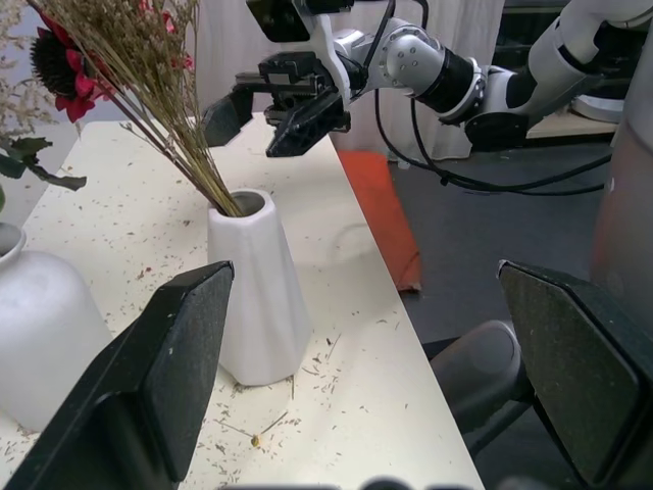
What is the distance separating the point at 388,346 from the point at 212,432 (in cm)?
14.9

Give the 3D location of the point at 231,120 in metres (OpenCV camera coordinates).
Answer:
(-0.079, -0.104, 0.331)

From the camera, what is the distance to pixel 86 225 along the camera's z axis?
0.444 meters

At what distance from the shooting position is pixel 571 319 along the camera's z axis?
0.076m

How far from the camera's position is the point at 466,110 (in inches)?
15.85

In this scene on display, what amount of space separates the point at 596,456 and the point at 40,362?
0.919 ft

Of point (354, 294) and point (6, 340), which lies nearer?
point (6, 340)

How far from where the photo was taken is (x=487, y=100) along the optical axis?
0.398 metres

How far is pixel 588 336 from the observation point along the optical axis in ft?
0.231

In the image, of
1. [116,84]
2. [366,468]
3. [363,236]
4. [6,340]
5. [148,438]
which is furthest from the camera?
[363,236]

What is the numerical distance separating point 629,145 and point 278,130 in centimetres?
22.9

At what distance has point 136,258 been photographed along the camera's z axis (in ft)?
1.329

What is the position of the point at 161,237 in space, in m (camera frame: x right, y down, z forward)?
(-0.178, -0.010, 0.432)

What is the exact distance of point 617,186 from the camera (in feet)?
0.894

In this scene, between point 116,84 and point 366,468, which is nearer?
point 116,84

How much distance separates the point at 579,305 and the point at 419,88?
352 mm

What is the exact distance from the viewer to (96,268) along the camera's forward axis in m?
0.393

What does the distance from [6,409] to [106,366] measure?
0.943 feet

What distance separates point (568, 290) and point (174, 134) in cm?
18.8

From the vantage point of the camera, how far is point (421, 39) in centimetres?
36.0

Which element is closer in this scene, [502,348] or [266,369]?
[266,369]

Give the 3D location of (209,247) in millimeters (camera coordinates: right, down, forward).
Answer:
(-71, 0, 243)

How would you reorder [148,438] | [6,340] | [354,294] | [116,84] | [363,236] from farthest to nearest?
[363,236] > [354,294] > [6,340] > [116,84] > [148,438]
